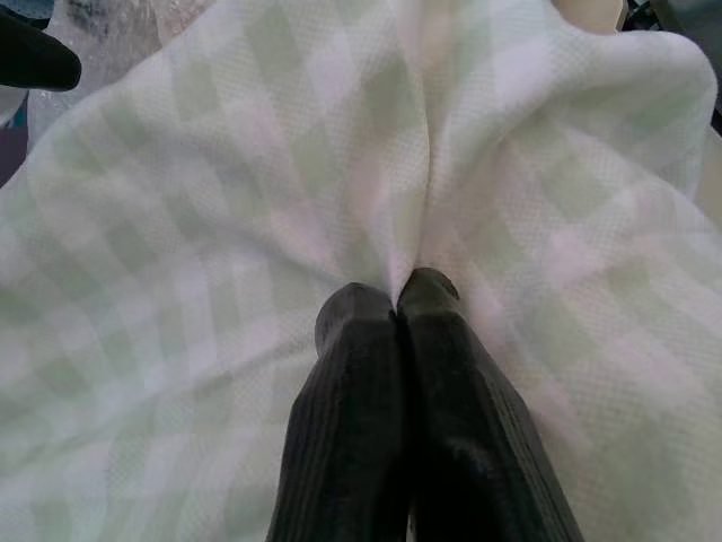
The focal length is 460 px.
The distance between the lens and the point at (86, 253) is 112 millimeters.
The segment joining the point at (387, 229) and the point at (86, 253) has a length of 77 millimeters.
From the viewpoint of this photo, the point at (600, 488) is 71 millimeters away.
The point at (661, 213) sits 93 millimeters from the camera.
